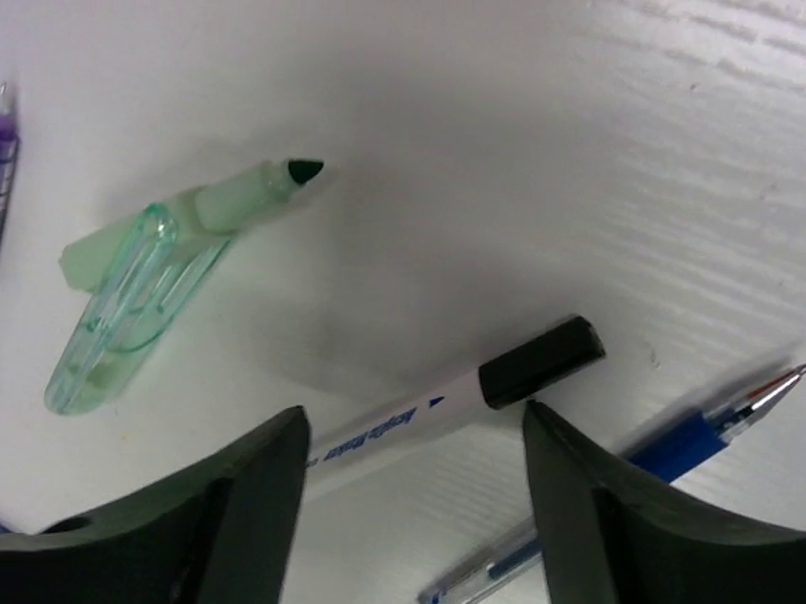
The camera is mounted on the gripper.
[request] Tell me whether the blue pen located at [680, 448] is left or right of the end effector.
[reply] right
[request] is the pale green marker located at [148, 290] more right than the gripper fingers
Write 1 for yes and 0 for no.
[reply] 0
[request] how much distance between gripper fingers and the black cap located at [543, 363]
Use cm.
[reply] 3.7
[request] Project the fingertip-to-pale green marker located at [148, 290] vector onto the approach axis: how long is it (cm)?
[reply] 2.3
